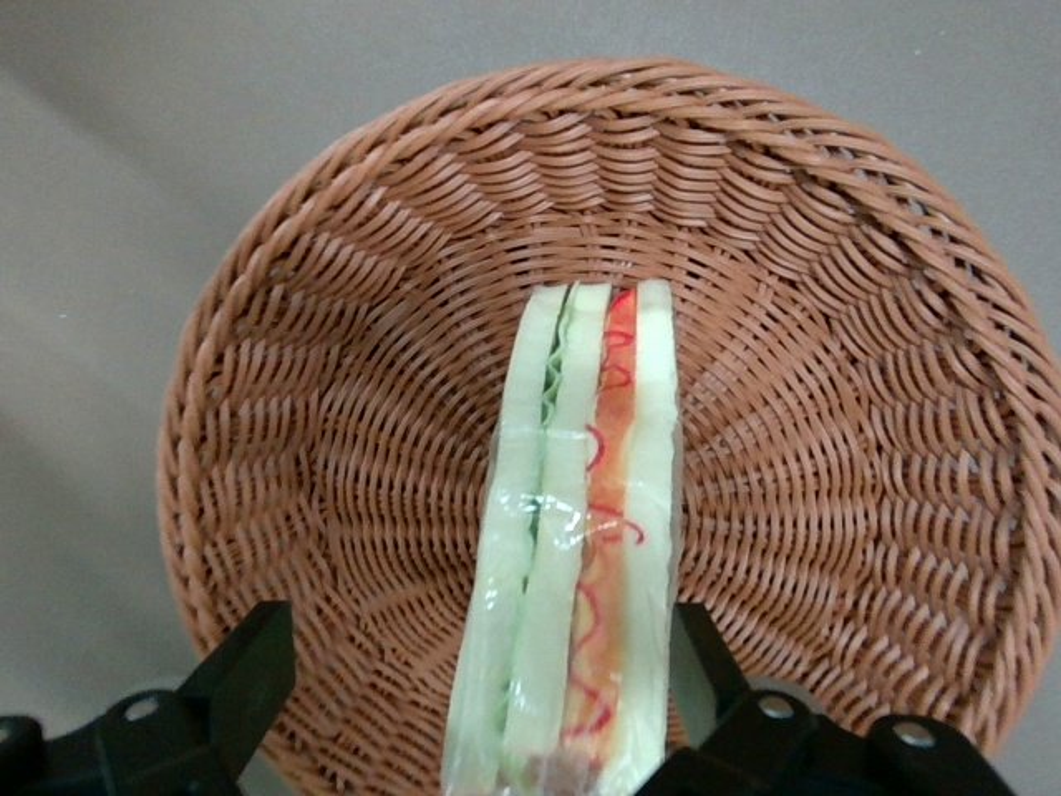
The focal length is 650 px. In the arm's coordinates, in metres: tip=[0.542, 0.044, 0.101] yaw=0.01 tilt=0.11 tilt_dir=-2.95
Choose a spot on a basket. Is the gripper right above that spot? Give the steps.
Basket: pixel (332, 415)
Where the gripper would land: (487, 612)
Gap right in the picture ≈ -0.078 m
Gap up in the picture ≈ 0.032 m
Picture right, in the arm's axes = (cos(yaw), sin(yaw)) = (cos(0.01), sin(0.01)) = (1.000, 0.010)
Picture up, in the arm's axes = (-sin(yaw), cos(yaw)) = (-0.010, 1.000)
Move = gap right * picture right + gap up * picture up = -0.078 * (1.000, 0.010) + 0.032 * (-0.010, 1.000) = (-0.078, 0.031) m
Target = tip + move = (0.542, 0.044) + (-0.078, 0.031) = (0.464, 0.075) m
Distance to move = sqrt((-0.078)^2 + 0.031^2) = 0.084 m
Lined up (within 0.02 m)? 0.084 >= 0.02, so no
